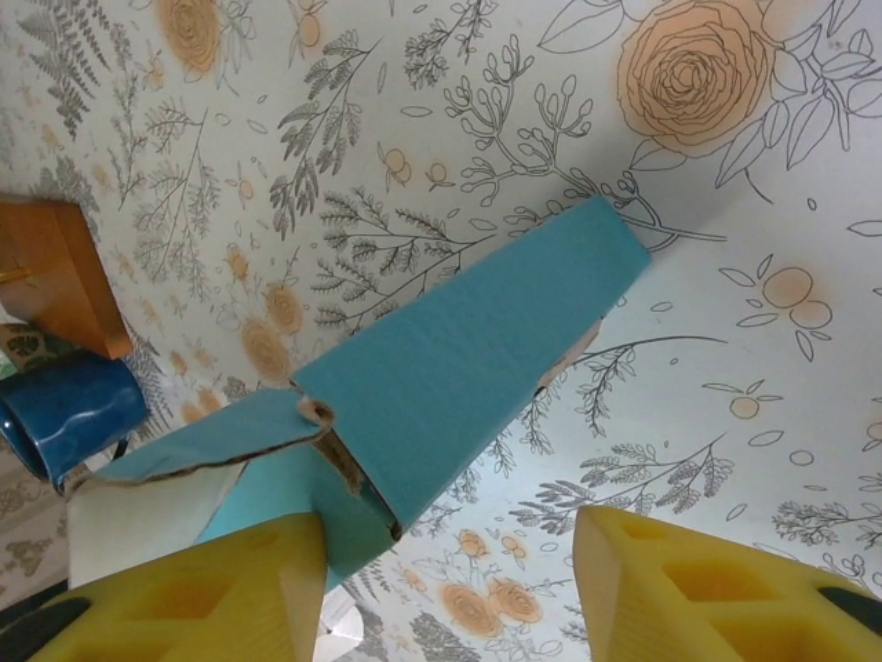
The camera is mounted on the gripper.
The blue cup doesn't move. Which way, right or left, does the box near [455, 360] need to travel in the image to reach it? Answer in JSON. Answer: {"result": "left"}
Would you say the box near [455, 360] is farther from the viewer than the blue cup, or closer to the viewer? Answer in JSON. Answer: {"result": "closer"}
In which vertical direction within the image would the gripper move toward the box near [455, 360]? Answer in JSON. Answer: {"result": "up"}
